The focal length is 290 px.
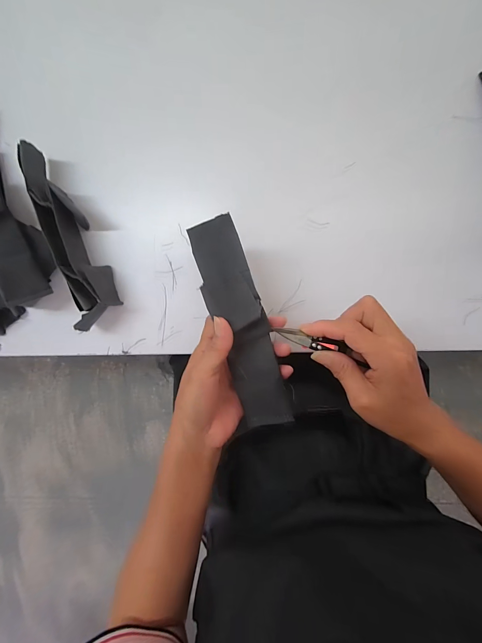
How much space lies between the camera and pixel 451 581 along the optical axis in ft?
0.608

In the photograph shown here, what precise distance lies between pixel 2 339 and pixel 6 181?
0.648ft

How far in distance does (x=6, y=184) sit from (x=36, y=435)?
1.349 metres

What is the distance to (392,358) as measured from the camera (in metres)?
0.208

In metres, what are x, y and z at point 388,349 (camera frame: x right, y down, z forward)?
(0.106, 0.020, 0.211)

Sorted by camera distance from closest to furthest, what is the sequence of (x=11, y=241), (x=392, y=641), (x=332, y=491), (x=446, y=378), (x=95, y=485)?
(x=392, y=641) < (x=332, y=491) < (x=11, y=241) < (x=446, y=378) < (x=95, y=485)

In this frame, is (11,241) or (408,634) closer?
(408,634)

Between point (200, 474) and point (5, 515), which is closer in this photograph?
point (200, 474)

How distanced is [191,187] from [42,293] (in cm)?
21.1

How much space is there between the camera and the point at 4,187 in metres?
0.356

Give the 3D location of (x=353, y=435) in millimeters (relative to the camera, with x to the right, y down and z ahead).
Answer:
(128, 130, 334)

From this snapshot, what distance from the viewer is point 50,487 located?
1.422m

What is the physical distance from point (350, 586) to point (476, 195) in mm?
390

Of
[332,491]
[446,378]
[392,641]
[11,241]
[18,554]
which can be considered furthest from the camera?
[18,554]

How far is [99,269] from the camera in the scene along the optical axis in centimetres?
33.8

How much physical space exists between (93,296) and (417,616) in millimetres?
362

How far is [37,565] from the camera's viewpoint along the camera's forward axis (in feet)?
5.177

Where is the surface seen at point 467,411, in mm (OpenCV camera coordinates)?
(876, 348, 1135)

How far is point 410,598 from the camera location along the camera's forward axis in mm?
181

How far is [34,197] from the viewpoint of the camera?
30.5 cm

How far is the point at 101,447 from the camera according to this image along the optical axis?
130.7 cm

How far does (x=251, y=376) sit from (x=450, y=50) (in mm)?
417

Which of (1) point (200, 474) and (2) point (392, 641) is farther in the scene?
(1) point (200, 474)
